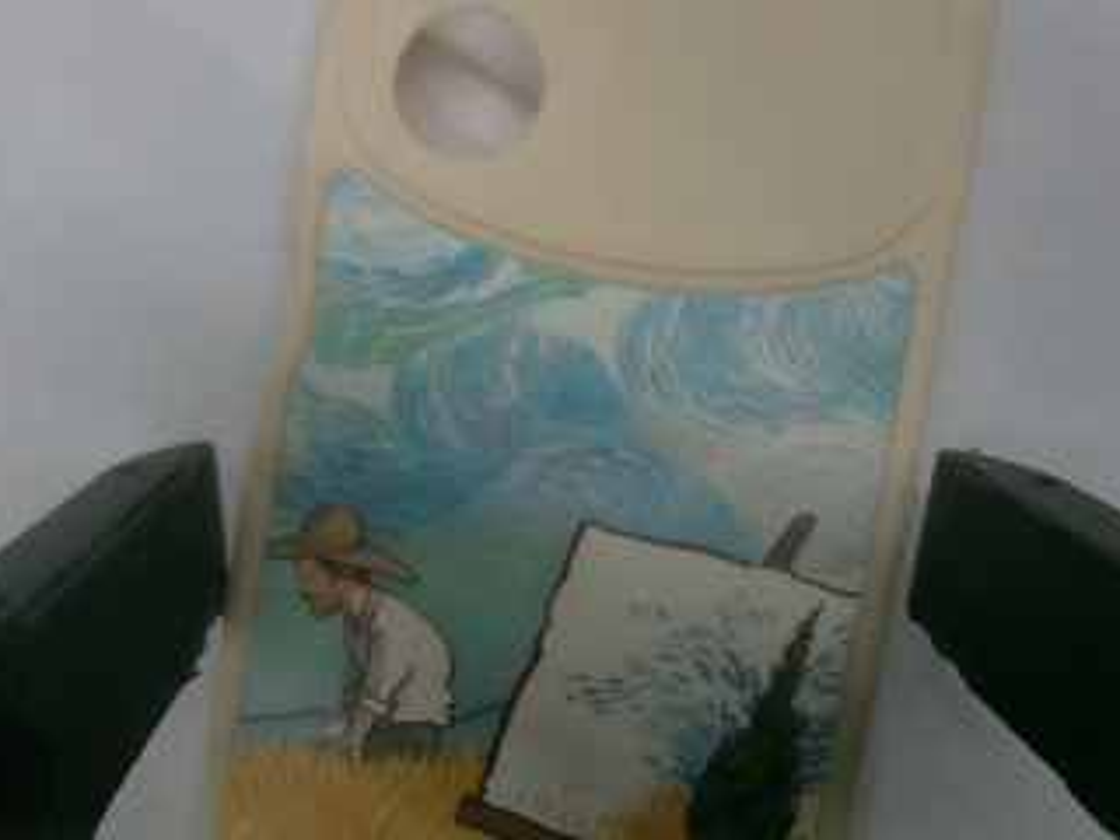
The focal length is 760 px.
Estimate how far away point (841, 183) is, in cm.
8.5
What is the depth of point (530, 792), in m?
0.09
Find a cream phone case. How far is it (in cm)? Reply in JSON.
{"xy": [586, 446], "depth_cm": 8.2}
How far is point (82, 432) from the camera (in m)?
0.11
